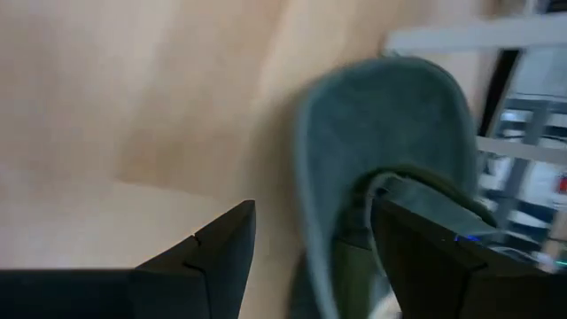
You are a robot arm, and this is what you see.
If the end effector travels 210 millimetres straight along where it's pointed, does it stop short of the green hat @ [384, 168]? Nope.
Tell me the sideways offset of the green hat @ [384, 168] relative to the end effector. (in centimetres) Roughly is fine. Right: 6 centimetres.
